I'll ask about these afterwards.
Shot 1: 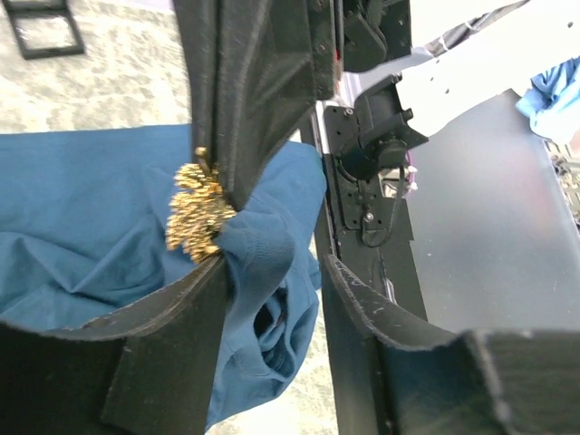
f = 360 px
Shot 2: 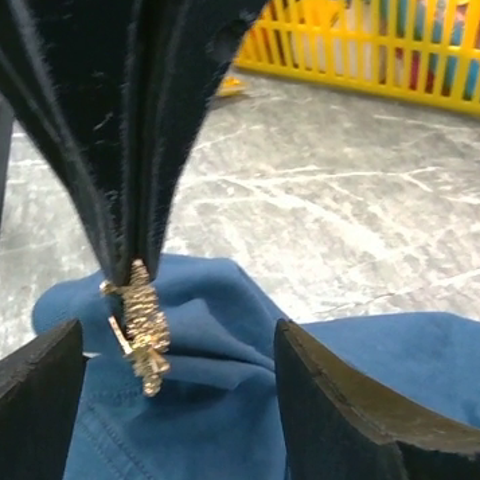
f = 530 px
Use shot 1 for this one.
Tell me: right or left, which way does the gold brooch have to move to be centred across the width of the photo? right
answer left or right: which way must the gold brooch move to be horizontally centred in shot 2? right
